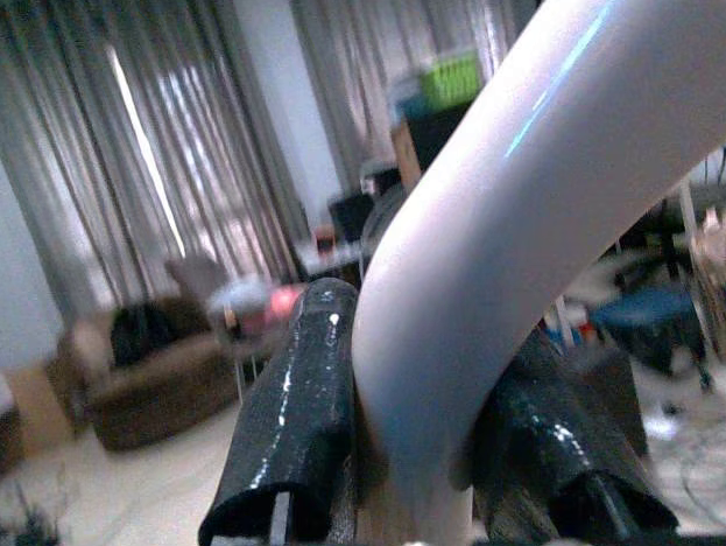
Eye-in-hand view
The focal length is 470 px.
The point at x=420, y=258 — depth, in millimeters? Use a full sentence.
From the viewpoint of this photo, the point at x=420, y=258 is 59mm away.
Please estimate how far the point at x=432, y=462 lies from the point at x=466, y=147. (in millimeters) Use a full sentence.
Measured point to point, the point at x=432, y=462 and the point at x=466, y=147 are 43mm apart.
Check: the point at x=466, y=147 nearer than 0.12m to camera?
Yes.
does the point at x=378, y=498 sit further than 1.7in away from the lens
Yes.
